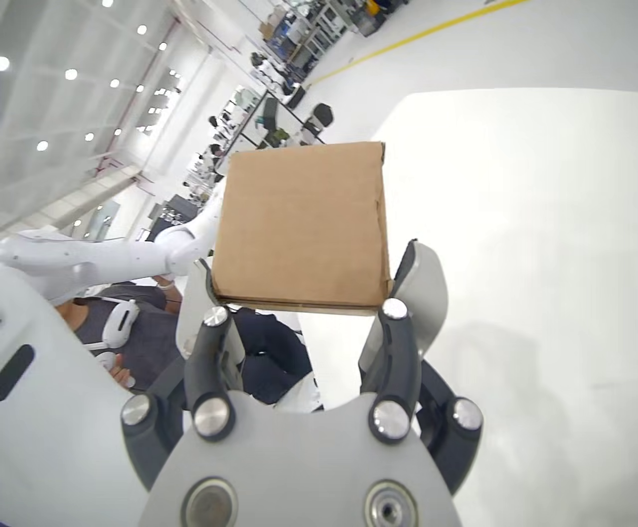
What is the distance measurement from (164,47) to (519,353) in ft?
28.219

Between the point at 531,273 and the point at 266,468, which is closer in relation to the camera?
the point at 266,468

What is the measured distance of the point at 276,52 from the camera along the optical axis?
15.111ft

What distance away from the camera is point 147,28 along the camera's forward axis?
514.6cm

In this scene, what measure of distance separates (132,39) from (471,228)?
8.013 metres

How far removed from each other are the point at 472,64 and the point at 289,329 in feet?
6.206

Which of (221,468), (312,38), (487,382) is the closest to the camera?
(221,468)

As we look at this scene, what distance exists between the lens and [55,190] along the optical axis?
473.8cm

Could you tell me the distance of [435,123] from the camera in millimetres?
472

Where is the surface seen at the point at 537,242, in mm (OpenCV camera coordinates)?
(257, -13, 250)

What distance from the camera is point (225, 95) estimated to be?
6.113 metres

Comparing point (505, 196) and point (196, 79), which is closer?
point (505, 196)

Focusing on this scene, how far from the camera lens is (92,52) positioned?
13.932 feet

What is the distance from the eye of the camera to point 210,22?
17.706ft

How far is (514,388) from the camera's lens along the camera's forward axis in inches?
8.45

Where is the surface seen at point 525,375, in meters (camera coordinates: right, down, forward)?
(0.210, 0.117, 0.212)

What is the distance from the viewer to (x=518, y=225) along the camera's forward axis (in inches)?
10.76

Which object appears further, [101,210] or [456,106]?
[101,210]

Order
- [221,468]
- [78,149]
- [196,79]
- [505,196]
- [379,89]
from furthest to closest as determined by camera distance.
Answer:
1. [196,79]
2. [78,149]
3. [379,89]
4. [505,196]
5. [221,468]

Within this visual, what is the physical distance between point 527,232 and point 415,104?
1.486 ft

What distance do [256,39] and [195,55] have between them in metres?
2.535

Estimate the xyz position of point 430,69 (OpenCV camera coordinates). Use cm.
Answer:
(91.1, -140.0, 168.1)

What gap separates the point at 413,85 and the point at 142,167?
6762mm
